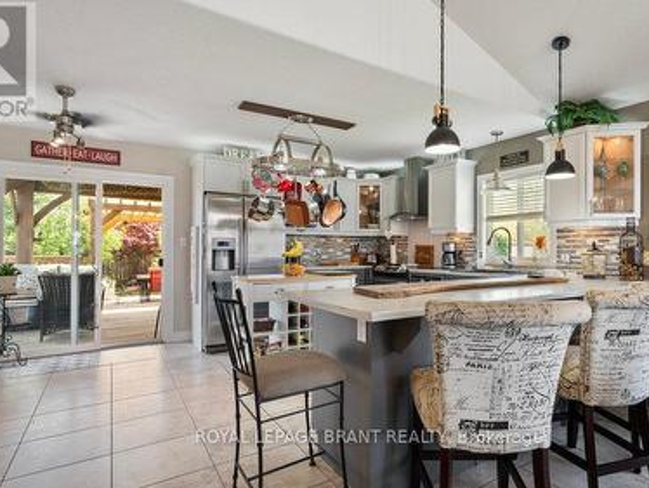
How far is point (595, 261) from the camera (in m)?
3.983
